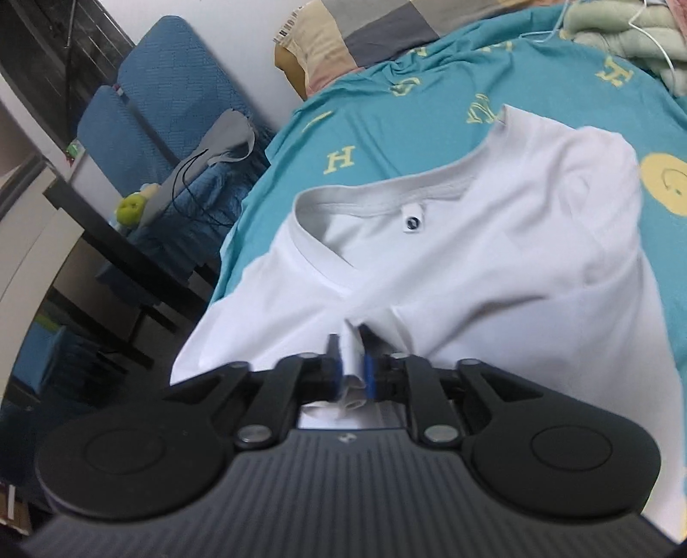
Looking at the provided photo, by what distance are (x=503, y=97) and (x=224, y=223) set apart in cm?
72.5

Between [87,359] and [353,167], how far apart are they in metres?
1.593

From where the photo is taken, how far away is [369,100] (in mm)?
451

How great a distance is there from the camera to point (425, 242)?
0.598ft

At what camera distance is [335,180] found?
0.348 metres

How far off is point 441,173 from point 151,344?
4.959ft

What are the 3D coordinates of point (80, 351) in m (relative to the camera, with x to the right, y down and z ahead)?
(-1.284, 0.408, 1.080)

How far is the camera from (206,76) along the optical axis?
2.787 feet

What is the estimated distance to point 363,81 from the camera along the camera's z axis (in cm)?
49.5

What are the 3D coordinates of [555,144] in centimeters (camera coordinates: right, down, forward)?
(13.7, -8.1, 16.9)

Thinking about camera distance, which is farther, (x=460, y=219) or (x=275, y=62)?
(x=275, y=62)

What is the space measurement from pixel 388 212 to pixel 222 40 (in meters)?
0.984

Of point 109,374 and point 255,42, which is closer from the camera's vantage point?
point 255,42

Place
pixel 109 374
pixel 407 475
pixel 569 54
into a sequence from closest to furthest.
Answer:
1. pixel 407 475
2. pixel 569 54
3. pixel 109 374

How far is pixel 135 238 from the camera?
816 millimetres

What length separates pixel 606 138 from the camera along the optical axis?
5.89 inches

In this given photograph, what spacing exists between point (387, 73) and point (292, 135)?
8.58 inches

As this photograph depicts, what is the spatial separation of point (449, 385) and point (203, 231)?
0.868 metres

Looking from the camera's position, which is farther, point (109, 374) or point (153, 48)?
point (109, 374)

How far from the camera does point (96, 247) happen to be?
50.4 cm

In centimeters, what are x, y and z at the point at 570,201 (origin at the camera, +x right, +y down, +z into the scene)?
(12.8, -3.7, 15.0)

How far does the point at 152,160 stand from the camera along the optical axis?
975 mm

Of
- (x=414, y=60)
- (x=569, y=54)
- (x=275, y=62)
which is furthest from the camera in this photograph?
(x=275, y=62)
